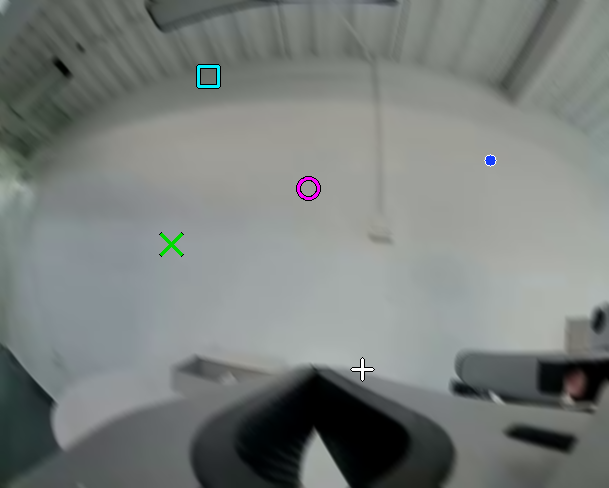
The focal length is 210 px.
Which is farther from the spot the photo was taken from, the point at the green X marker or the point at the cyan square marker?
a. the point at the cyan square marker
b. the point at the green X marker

a

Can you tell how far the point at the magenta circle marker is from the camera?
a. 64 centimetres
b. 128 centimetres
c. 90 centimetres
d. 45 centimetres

c

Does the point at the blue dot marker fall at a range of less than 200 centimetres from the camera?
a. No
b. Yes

b

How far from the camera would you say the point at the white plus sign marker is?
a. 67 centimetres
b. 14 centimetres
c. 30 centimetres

a

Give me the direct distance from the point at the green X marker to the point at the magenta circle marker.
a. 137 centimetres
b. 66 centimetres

b

